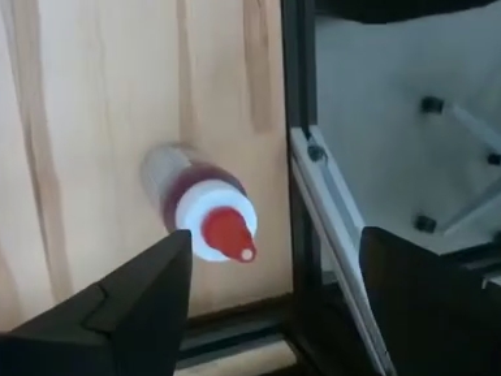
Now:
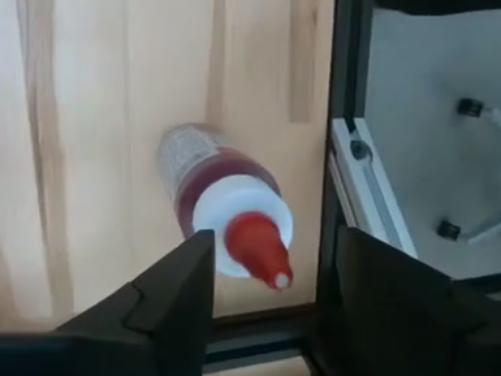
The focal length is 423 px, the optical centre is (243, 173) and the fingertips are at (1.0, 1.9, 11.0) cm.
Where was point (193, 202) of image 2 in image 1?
[173, 207]
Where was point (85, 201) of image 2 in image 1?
[80, 220]
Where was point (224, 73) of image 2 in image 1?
[192, 97]
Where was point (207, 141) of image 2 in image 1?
[181, 156]
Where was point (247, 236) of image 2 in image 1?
[218, 223]
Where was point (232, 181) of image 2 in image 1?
[203, 186]
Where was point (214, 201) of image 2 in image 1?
[190, 204]
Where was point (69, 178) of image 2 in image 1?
[65, 201]
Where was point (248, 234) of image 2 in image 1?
[219, 222]
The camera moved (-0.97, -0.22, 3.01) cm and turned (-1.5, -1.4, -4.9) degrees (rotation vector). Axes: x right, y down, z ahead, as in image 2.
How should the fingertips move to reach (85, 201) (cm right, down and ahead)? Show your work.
Same point in image 1: (80, 220)
Lens distortion: small
With the camera's turn undone = (80, 220) rotated by (1.5, 1.4, 4.9) degrees = (89, 195)
Shift in y = 195 - 201 = -6 px, too small to triangulate
Estimated depth ≈ 20.6 cm
Right of the camera = (x - centre x) × depth / focal length = (85 - 243) × 20.6 / 423 = -7.7 cm
Down from the camera = (y - centre y) × depth / focal length = (201 - 173) × 20.6 / 423 = 1.4 cm
From the fingertips = (right, down, depth) - fingertips = (-7.7, 1.4, 20.6) - (1.0, 1.9, 11.0) = (-8.7, -0.5, 9.6) cm
Between the fingers? no
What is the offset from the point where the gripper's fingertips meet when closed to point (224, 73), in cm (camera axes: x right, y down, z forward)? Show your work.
Same point in image 1: (192, 97)
Lens distortion: small
With the camera's turn undone = (192, 97) rotated by (1.5, 1.4, 4.9) degrees = (209, 82)
Shift in x = 209 - 224 = -15 px
Pixels from centre = 209 - 243 = -34 px
Depth = (focal length × move right - pixels from centre × move ahead) / shift = (423 × (-0.97) - (-34) × 3.01) / (-15) = (-410.31 - (-102.34)) / (-15) = -307.97 / (-15) = 20.5 cm
Right of the camera = (x - centre x) × depth / focal length = (224 - 243) × 20.5 / 423 = -0.9 cm
Down from the camera = (y - centre y) × depth / focal length = (73 - 173) × 20.5 / 423 = -4.8 cm
From the fingertips = (right, down, depth) - fingertips = (-0.9, -4.8, 20.5) - (1.0, 1.9, 11.0) = (-1.9, -6.7, 9.5) cm
Between the fingers? no
